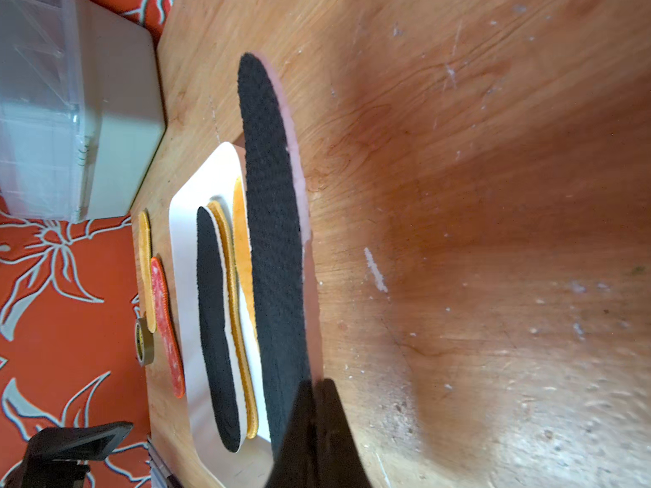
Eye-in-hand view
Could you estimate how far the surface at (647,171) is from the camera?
Roughly 9.5 centimeters.
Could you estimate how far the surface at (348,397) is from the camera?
Roughly 19.8 centimeters.
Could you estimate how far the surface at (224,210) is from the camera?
Roughly 31.1 centimeters.
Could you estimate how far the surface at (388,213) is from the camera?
Roughly 16.6 centimeters.
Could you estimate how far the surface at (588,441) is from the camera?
Roughly 11.1 centimeters.
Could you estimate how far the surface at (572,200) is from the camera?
Roughly 10.9 centimeters.
